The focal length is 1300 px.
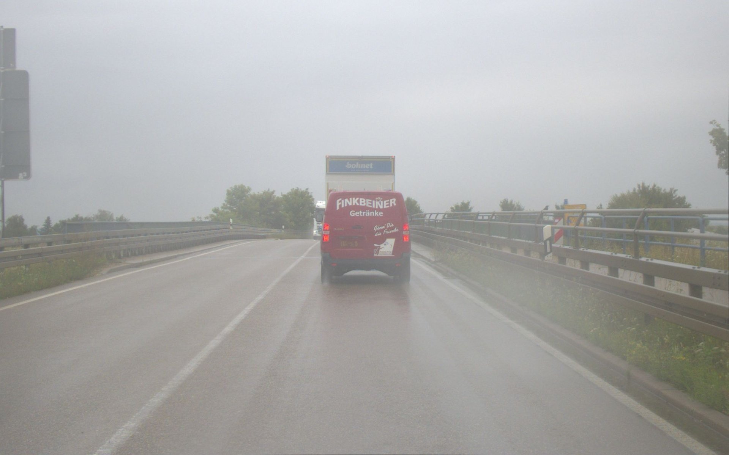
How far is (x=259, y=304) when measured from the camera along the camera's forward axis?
20176mm

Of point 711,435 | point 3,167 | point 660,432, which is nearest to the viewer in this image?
point 660,432

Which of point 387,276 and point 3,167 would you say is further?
point 3,167

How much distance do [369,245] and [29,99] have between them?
28.1 feet

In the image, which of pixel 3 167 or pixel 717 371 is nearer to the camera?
pixel 717 371

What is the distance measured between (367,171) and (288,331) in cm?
3098

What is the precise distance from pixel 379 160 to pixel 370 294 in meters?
21.5

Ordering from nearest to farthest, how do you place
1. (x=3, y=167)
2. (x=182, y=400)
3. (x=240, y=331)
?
(x=182, y=400), (x=240, y=331), (x=3, y=167)

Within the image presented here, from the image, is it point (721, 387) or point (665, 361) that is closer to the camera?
point (721, 387)

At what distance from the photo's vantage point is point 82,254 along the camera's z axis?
95.3 ft

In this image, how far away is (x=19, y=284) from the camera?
22.7 m

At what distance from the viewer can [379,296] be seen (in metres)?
22.6

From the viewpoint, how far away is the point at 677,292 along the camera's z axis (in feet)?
47.7

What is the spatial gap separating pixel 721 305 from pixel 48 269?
60.3 feet

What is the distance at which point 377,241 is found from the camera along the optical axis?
25.7 m

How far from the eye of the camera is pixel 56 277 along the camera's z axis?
81.7ft

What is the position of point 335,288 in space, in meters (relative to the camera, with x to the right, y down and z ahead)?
(-0.52, 1.26, 25.11)

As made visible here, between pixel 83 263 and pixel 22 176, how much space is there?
2321mm

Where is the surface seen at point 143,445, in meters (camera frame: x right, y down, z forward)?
(-1.40, 1.41, 8.32)

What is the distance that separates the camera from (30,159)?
28573 millimetres

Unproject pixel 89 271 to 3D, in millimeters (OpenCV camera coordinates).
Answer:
(-5788, 1033, 27625)

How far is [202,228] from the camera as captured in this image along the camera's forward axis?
54.3 metres

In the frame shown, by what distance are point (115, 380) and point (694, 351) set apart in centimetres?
497
